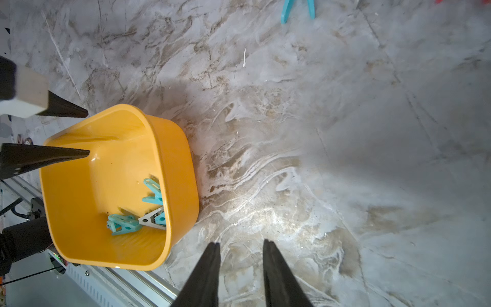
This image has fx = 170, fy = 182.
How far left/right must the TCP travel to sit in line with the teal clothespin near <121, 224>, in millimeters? Left: 186 millimeters
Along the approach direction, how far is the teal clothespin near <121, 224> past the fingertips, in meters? About 0.126 meters
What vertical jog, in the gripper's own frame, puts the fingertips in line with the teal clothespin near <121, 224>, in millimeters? Down: 122 millimeters
